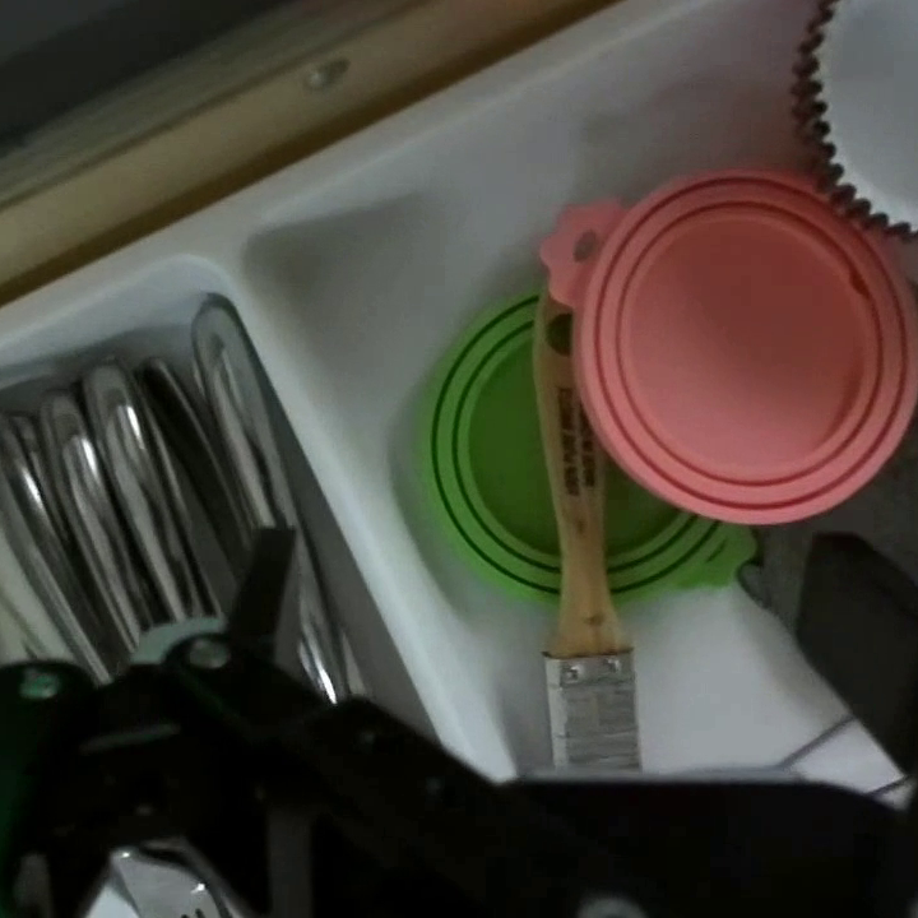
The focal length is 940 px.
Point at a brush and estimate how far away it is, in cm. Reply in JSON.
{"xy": [580, 536], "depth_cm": 25.0}
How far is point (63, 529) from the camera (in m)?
0.251
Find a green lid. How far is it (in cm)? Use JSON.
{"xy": [497, 460], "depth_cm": 25.6}
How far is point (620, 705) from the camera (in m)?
0.257
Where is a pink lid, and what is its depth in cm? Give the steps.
Position in the image: (746, 344)
Opposite edges: (737, 170), (758, 524)
Span in pixels = sqrt((758 - 737)**2 + (524 - 170)**2) = 355 px
Real span ~ 8.9 cm
Distance = focal length * real span / span in pixels = 940 * 8.9 / 355 = 23.6 cm
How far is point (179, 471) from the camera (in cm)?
25.7
